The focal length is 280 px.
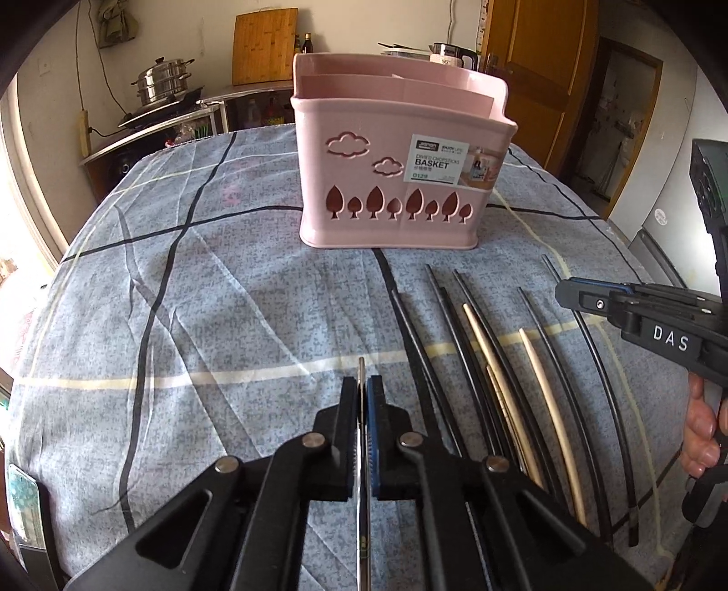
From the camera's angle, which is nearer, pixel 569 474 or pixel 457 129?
pixel 569 474

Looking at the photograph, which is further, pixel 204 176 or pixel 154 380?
pixel 204 176

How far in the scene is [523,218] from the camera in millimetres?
256

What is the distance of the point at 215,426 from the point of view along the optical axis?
0.119m

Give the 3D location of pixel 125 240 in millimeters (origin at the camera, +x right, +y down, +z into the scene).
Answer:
(-239, -74, 204)

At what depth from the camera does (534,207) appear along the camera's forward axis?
277 mm

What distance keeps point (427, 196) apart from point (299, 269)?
0.102 meters

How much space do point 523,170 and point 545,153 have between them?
1473mm

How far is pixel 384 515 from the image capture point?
0.332 feet

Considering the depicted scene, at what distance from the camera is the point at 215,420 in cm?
12.1

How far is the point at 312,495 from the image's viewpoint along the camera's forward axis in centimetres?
6.7

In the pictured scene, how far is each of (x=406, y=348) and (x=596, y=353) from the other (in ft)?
0.504

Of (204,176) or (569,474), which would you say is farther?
(204,176)

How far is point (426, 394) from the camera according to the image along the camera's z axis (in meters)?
0.139

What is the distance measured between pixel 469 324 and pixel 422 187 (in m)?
0.097

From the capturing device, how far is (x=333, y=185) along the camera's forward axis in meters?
0.171

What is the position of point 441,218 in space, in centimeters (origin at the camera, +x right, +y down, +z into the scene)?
(6.1, -7.1, 19.8)

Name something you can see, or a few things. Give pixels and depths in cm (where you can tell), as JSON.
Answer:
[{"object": "pink basket", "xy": [396, 181], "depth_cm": 17.0}, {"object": "thin metal chopstick", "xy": [362, 371]}, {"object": "tablecloth", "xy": [181, 318], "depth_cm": 15.5}]
